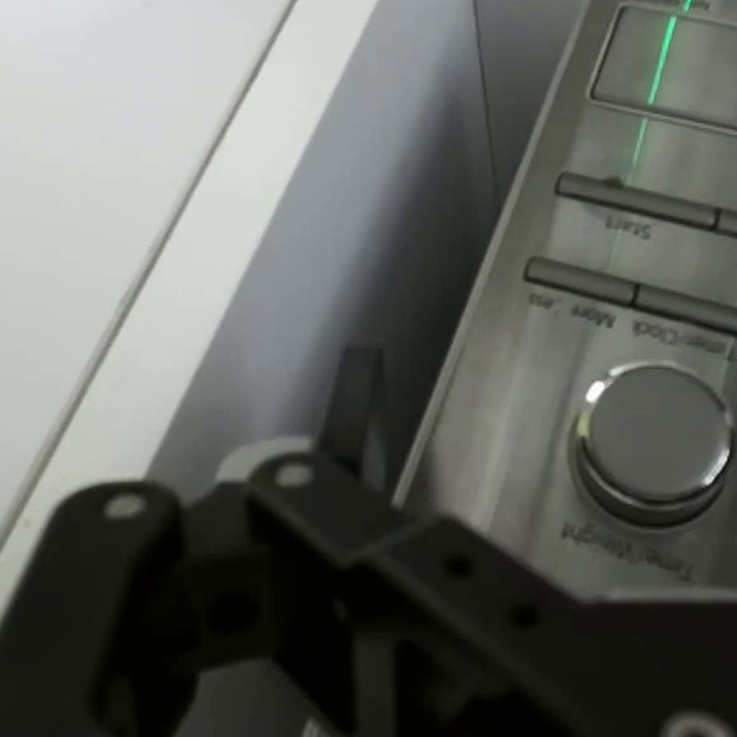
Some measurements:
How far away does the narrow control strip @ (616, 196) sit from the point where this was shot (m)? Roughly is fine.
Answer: 0.21 m.
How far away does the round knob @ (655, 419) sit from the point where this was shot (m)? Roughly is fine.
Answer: 0.17 m.
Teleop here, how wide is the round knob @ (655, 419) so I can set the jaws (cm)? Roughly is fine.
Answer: 3 cm.
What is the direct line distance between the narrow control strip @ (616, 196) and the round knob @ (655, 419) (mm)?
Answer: 57 mm.
